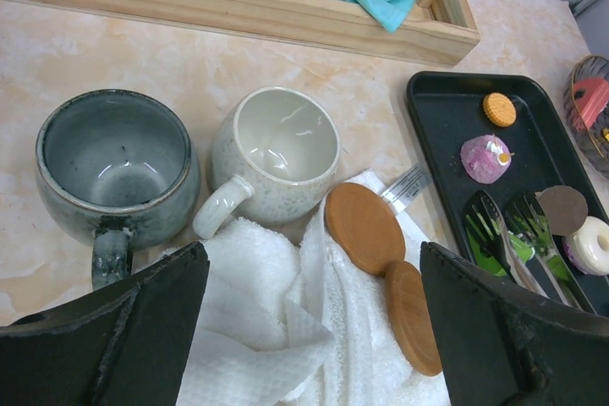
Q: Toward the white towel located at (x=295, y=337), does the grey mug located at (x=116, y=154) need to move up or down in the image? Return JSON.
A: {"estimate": "down"}
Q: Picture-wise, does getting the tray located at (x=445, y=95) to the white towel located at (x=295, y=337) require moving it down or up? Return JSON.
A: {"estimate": "down"}
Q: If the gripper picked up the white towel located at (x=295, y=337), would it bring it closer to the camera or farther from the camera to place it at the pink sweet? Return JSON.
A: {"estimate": "farther"}
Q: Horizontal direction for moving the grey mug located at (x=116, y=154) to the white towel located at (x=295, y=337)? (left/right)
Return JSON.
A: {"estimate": "right"}
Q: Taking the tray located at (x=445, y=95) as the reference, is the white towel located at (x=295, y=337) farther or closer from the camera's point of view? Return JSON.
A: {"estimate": "closer"}
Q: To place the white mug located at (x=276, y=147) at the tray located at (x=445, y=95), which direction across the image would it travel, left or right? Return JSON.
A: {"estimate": "right"}
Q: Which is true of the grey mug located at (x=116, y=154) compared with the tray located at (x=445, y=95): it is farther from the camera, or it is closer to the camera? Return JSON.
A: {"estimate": "closer"}
